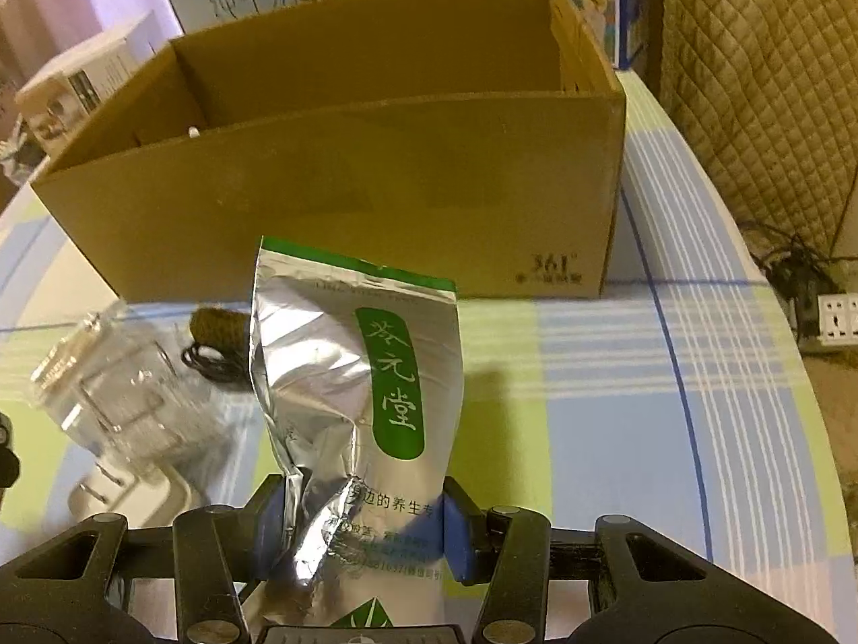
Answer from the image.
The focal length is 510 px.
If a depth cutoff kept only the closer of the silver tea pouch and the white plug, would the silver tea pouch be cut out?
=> No
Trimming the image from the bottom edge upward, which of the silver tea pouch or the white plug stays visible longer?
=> The silver tea pouch
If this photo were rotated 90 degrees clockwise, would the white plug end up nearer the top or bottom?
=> Top
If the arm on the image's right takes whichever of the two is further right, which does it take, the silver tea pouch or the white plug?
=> The silver tea pouch
